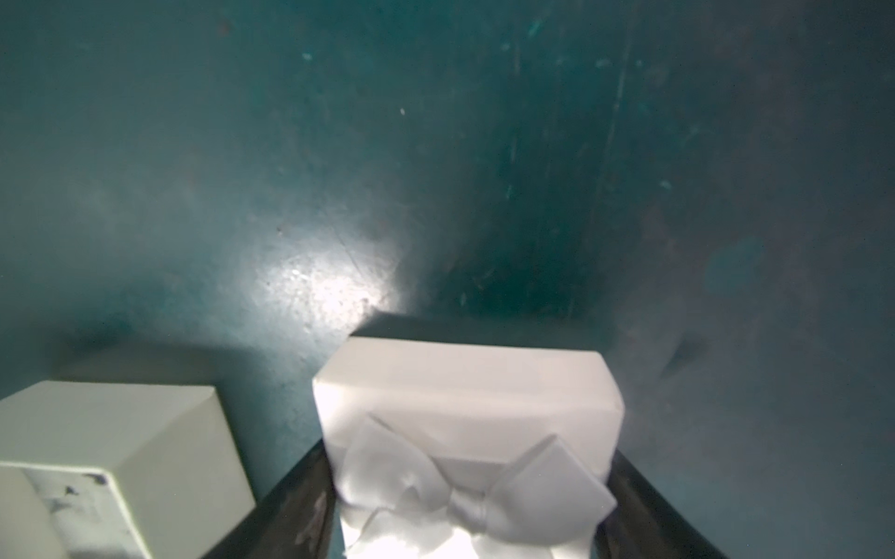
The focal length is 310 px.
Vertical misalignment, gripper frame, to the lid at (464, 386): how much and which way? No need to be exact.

That's 4 cm up, gripper frame.

